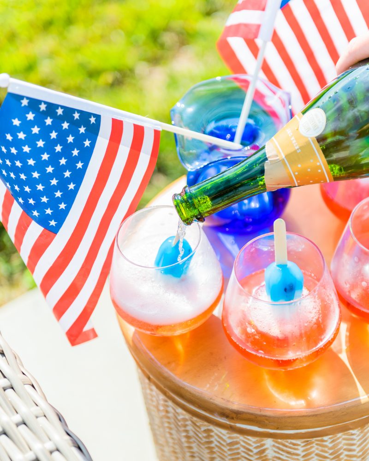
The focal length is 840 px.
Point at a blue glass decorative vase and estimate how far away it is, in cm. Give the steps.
Location: (222, 123)
Endpoints: (220, 78), (246, 231)
Span in pixels = sqrt((246 - 220)^2 + (231 - 78)^2) = 155 px
Physical span ≈ 15.7 cm
Distance = focal length * physical span / span in pixels = 840 * 15.7 / 155 = 85.1 cm
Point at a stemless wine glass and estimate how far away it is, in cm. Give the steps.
Location: (282, 318)
Endpoints: (272, 233), (286, 369)
Span in pixels = sqrt((286 - 272)^2 + (369 - 233)^2) = 137 px
Physical span ≈ 11.3 cm
Distance = focal length * physical span / span in pixels = 840 * 11.3 / 137 = 69.3 cm
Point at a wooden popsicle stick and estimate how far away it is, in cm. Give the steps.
Location: (280, 241)
Endpoints: (279, 217), (281, 263)
Span in pixels = sqrt((281 - 279)^2 + (263 - 217)^2) = 46 px
Physical span ≈ 3.8 cm
Distance = focal length * physical span / span in pixels = 840 * 3.8 / 46 = 69.4 cm
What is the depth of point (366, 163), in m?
0.715
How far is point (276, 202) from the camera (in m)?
0.828
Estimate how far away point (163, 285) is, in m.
0.724
